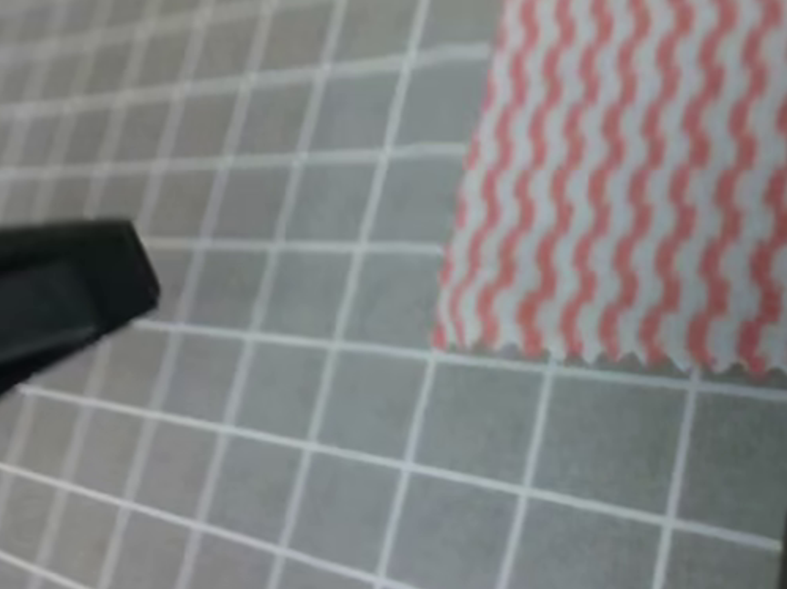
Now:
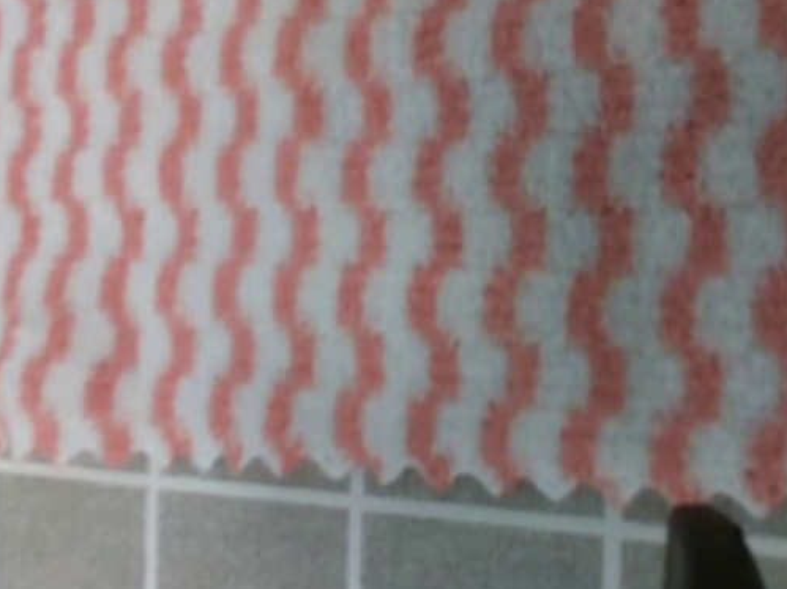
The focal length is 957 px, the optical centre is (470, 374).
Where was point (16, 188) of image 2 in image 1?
[488, 189]
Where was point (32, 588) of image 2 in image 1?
[450, 434]
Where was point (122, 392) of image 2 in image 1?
[541, 311]
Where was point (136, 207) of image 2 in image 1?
[569, 203]
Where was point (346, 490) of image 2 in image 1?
[688, 378]
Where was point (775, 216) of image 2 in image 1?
out of view
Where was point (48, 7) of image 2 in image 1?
[531, 84]
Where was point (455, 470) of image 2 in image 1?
[769, 365]
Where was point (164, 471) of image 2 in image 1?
[560, 363]
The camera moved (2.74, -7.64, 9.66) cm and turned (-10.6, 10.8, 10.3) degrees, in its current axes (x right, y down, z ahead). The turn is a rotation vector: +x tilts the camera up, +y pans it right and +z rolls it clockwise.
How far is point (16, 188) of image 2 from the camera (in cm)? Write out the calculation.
In image 1: (488, 189)
Lens distortion: small
With the camera's turn undone = (488, 189) rotated by (10.6, -10.8, -10.3) degrees = (249, 8)
Parallax in x = 249 − 16 = 233 px
Pixels from centre = 249 − 470 = -221 px
Depth = (focal length × move right − pixels from centre × move ahead) / parallax = (957 × 2.74 − (-221) × 9.66) / 233 = (2622.18 − (-2134.86)) / 233 = 4757.04 / 233 = 20.4 cm
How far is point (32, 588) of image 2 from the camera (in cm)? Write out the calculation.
In image 1: (450, 434)
Lens distortion: small
With the camera's turn undone = (450, 434) rotated by (10.6, -10.8, -10.3) degrees = (262, 275)
Parallax in y = 275 − 588 = -313 px
Pixels from centre = 275 − 374 = -99 px
Depth = (focal length × move down − pixels from centre × move ahead) / parallax = (957 × (-7.64) − (-99) × 9.66) / (-313) = (-7311.48 − (-956.34)) / (-313) = -6355.14 / (-313) = 20.3 cm
